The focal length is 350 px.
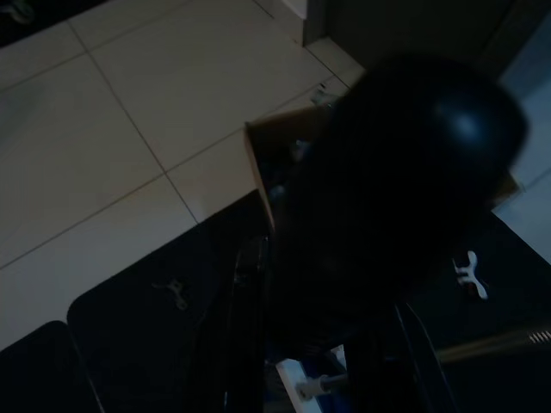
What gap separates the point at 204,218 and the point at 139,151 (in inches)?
10.75

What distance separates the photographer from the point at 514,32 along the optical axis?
1.918ft

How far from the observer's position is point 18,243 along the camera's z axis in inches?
32.61

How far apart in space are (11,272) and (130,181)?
1.121 feet

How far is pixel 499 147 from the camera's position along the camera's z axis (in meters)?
0.039

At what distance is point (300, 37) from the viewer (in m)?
1.009

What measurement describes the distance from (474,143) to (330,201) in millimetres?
21

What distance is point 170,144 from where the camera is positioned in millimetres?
917

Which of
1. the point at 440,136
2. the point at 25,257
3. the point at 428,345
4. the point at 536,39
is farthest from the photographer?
the point at 25,257

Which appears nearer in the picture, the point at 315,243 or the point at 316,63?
the point at 315,243

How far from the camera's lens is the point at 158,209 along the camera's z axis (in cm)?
84.7

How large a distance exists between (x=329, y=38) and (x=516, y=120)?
109.3 centimetres

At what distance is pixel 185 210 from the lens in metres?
0.849

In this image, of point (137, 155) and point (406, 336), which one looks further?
point (137, 155)

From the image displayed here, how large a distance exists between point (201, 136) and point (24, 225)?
49.3 centimetres

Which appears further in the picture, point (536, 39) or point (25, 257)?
point (25, 257)

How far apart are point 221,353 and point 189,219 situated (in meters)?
0.798

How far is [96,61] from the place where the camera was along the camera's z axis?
1021 millimetres

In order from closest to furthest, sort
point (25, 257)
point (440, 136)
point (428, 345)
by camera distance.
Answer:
point (440, 136) < point (428, 345) < point (25, 257)

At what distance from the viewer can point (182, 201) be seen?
33.79 inches

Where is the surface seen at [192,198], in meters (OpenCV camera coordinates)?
(-0.210, -0.023, 0.858)

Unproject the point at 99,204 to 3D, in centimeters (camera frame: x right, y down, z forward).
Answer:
(-44.5, -0.8, 85.7)

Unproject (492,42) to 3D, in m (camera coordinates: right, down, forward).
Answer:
(0.393, -0.302, 0.621)
